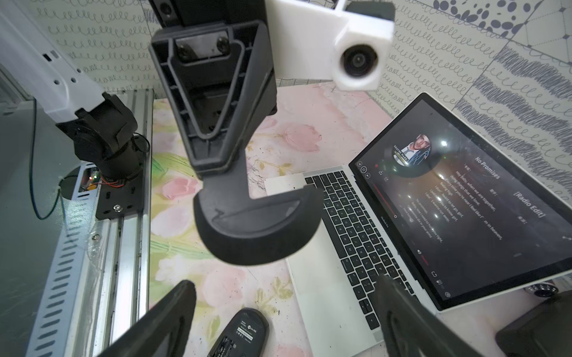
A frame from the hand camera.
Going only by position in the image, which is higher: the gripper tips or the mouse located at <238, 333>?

The gripper tips are higher in the image.

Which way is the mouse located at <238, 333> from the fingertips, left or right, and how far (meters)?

That's 0.060m left.

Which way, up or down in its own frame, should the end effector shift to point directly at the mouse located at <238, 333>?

Move down.

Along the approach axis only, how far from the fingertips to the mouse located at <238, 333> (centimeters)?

Something like 8.5cm.

